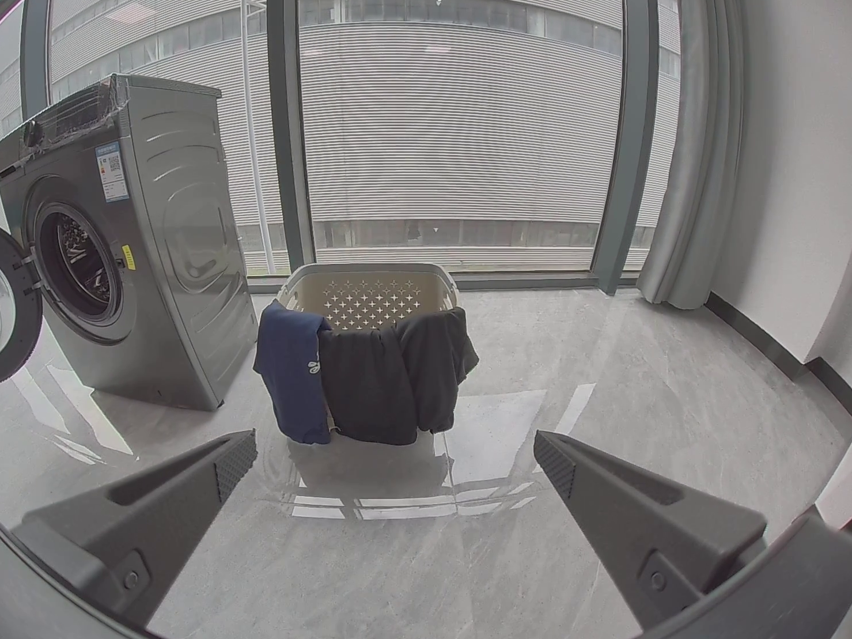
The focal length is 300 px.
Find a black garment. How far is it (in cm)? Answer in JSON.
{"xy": [392, 381], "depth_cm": 56.0}
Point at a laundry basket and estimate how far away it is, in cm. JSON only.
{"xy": [353, 294], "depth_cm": 79.4}
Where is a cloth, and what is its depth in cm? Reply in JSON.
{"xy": [288, 362], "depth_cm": 53.8}
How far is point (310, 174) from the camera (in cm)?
119.9
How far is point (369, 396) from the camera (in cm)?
57.5
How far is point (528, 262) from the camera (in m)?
1.413
